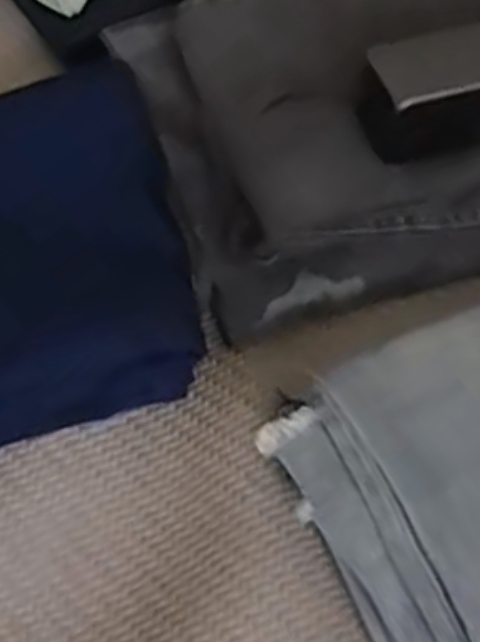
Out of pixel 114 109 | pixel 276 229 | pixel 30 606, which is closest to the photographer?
pixel 30 606

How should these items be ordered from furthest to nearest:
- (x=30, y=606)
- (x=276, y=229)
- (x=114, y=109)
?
1. (x=114, y=109)
2. (x=276, y=229)
3. (x=30, y=606)

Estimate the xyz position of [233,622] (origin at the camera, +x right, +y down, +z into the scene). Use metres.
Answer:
(-0.004, 0.139, 0.486)

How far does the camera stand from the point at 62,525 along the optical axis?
50.9cm

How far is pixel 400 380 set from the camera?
0.508 meters

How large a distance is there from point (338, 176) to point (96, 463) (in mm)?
203

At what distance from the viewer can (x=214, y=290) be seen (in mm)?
548

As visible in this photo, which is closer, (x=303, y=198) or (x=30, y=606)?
(x=30, y=606)

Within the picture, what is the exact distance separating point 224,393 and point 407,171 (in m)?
0.164

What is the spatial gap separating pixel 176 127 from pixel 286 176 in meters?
0.087

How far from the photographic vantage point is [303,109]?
21.97 inches

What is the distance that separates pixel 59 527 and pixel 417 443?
0.597 ft

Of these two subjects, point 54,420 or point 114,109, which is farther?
point 114,109

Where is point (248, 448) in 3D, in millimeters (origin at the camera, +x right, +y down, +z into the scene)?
(4, 65, 526)

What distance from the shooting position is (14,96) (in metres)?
0.602

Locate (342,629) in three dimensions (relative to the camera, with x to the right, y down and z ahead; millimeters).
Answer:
(46, 140, 485)

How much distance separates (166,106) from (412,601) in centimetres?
31.1

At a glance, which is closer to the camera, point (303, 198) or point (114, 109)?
point (303, 198)

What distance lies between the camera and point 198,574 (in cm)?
49.8

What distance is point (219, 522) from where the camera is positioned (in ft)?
1.671

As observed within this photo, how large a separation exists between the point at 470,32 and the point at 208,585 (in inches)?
12.85

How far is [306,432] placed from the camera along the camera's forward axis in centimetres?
49.0

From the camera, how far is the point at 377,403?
499mm
